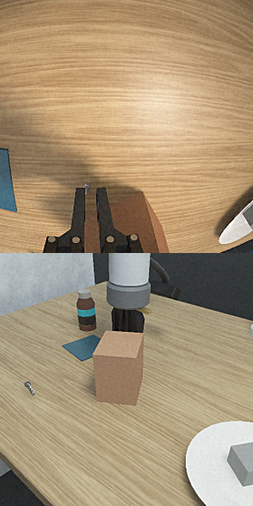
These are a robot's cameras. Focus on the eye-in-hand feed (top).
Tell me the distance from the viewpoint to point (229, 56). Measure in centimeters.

12.0

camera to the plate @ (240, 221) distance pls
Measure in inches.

9.9

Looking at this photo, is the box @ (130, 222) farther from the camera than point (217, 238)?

No.

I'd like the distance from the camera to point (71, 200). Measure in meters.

0.151

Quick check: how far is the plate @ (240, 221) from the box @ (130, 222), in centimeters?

26.8

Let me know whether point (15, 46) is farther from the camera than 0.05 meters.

Yes.

